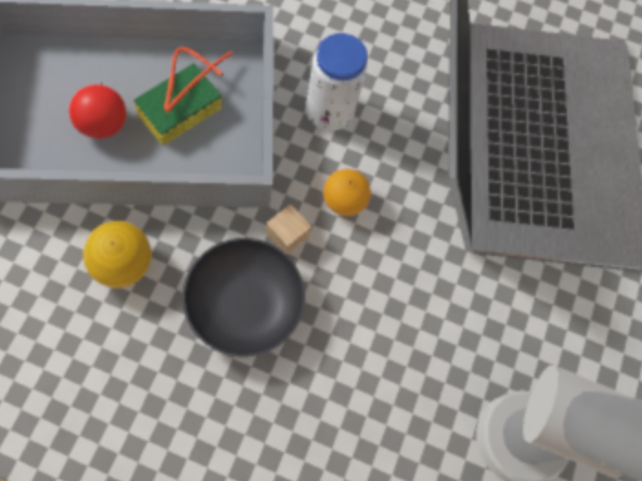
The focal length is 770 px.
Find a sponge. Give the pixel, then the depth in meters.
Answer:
[185, 110], 0.971 meters

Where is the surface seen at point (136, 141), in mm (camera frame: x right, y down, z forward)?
(-242, -129, 989)

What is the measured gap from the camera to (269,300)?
93.6cm

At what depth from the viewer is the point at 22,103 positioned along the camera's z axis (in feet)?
3.252

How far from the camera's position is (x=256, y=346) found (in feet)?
2.964

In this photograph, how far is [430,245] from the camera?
3.232 ft

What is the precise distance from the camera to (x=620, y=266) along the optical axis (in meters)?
0.990

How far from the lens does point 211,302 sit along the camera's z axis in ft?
3.042

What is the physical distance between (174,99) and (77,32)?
19.4 centimetres

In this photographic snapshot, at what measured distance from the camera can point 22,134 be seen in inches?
38.45

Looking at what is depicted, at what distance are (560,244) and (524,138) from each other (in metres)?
0.153

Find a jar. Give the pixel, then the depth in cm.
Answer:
[337, 81], 90.9 cm

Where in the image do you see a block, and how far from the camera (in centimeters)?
[288, 229], 93.2 centimeters

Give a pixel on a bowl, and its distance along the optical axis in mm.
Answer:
[244, 297], 934 mm

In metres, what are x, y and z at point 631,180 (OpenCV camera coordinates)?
(0.415, -0.082, 1.033)

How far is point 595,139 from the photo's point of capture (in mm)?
1049
